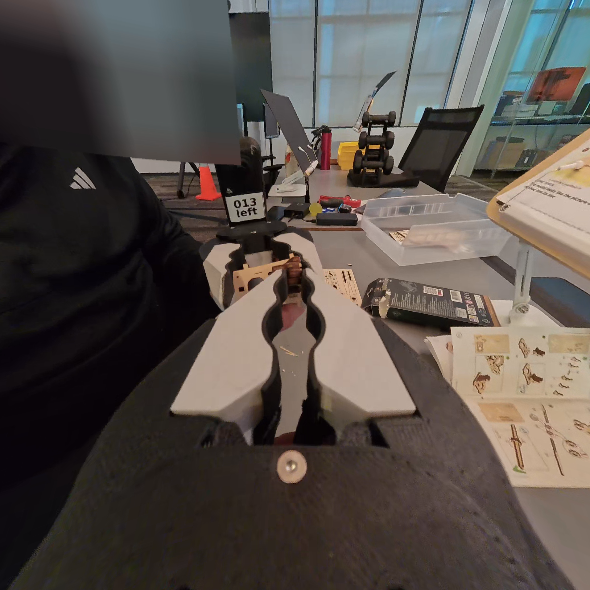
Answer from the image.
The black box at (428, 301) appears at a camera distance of 0.42 m.
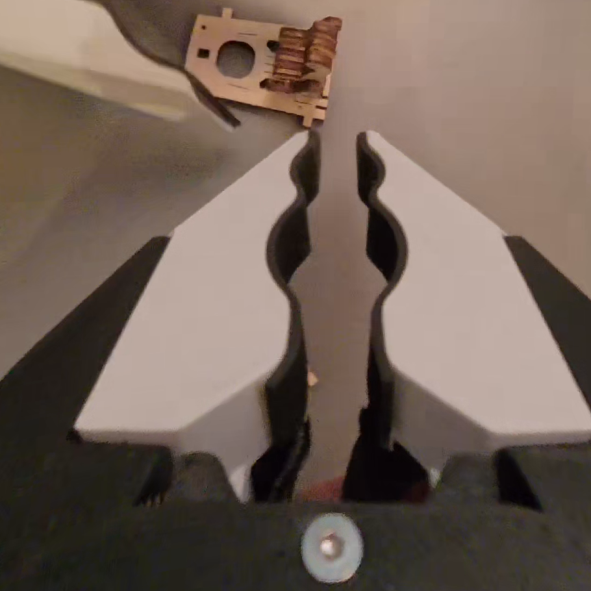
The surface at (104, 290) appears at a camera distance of 0.09 m.
